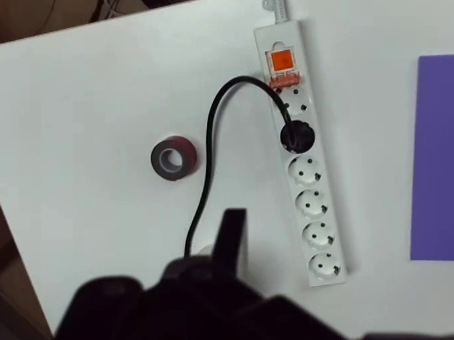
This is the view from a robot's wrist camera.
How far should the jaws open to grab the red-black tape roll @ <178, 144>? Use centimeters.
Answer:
about 5.6 centimeters
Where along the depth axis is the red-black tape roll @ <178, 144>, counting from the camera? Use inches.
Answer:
about 23.4 inches
